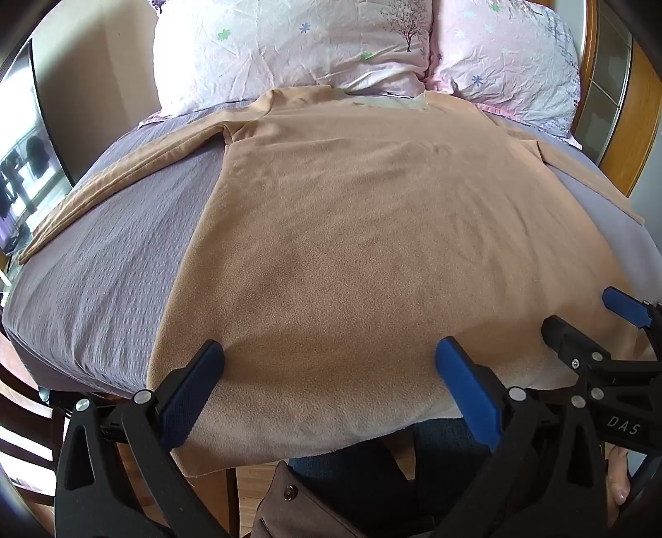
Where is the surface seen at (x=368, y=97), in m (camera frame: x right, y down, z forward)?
(0.068, -0.307, 0.355)

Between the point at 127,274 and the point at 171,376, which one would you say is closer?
the point at 171,376

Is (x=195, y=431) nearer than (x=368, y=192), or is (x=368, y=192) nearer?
(x=195, y=431)

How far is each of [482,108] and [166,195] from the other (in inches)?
23.70

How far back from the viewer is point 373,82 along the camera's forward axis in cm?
34.7

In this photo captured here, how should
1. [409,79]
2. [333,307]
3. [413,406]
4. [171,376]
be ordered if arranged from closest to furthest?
[171,376] → [413,406] → [333,307] → [409,79]

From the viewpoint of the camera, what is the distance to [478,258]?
14.9cm

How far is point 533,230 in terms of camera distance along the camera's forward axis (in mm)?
163

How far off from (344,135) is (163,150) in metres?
0.219

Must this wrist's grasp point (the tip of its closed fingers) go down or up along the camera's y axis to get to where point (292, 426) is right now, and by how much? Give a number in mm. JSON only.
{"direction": "down", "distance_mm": 32}

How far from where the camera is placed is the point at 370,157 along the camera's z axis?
217 mm

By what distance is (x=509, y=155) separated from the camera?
24.0 centimetres

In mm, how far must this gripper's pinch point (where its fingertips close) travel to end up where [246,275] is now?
60

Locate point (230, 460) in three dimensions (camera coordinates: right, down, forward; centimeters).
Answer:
(-4.9, 9.3, 9.7)

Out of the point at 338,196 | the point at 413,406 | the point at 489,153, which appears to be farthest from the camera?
the point at 489,153

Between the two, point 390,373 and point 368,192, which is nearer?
point 390,373

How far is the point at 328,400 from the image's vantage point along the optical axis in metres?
0.104

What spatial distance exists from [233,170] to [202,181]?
1.33 inches

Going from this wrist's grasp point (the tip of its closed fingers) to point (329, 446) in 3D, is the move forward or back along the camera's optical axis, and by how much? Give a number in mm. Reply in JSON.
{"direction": "back", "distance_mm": 28}

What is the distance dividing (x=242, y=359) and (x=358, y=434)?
6.6 cm

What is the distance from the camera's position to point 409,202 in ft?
0.588

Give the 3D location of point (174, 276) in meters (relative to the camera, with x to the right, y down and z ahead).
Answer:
(-0.102, 0.000, 0.148)

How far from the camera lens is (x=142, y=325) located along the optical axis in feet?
0.413

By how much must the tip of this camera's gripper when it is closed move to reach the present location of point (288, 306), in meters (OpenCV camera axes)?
(-0.021, -0.019, 0.001)

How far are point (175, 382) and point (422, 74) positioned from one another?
575 millimetres

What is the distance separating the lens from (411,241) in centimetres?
15.8

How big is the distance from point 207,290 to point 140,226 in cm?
11.7
